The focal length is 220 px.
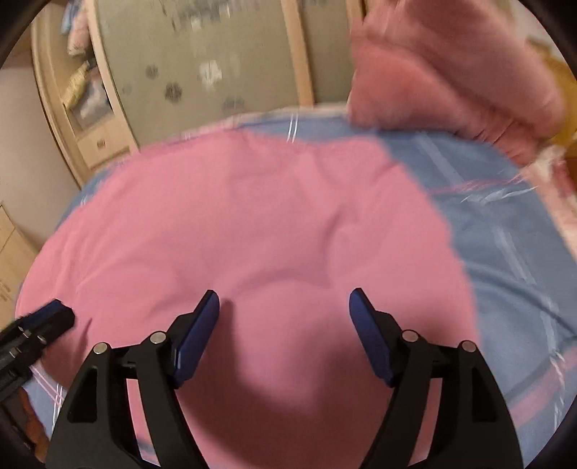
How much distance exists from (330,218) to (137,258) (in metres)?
0.148

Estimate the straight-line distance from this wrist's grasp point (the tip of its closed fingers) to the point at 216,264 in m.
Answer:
0.049

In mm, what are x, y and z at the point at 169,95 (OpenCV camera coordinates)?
(-449, -543, 649)

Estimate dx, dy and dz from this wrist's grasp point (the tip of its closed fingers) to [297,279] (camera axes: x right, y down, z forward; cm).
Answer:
(0.6, -1.1, -0.3)

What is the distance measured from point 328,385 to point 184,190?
7.27 inches

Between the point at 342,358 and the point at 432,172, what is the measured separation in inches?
14.84

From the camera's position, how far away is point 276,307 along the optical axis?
4.54 inches

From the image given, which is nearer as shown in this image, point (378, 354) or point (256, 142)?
point (378, 354)

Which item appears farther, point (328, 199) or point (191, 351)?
point (328, 199)

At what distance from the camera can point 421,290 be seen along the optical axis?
4.41 inches

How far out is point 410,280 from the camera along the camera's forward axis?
0.117 meters

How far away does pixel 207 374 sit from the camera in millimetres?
92

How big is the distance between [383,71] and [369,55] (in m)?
0.072

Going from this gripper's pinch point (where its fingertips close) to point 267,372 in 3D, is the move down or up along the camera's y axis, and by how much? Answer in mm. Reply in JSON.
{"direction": "down", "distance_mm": 30}

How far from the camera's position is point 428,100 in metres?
0.327

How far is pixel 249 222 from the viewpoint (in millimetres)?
155

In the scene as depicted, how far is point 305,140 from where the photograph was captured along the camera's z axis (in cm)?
45.0

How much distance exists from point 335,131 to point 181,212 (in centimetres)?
42.9

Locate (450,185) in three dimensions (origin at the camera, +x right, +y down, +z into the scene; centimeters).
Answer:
(28.4, -8.6, 29.9)

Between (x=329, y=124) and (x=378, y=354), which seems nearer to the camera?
(x=378, y=354)

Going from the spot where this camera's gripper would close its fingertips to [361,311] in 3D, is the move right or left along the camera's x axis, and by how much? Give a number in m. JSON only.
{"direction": "right", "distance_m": 0.033}

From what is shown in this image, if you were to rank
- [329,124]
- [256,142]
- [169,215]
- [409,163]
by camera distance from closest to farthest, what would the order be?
[169,215]
[256,142]
[409,163]
[329,124]

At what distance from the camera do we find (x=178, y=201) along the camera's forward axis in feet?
0.576

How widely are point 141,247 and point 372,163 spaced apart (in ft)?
0.711

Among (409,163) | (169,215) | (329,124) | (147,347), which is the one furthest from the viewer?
(329,124)

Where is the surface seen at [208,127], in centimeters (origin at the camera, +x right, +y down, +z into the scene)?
(-24.9, -34.9, 63.0)

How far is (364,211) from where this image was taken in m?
0.156
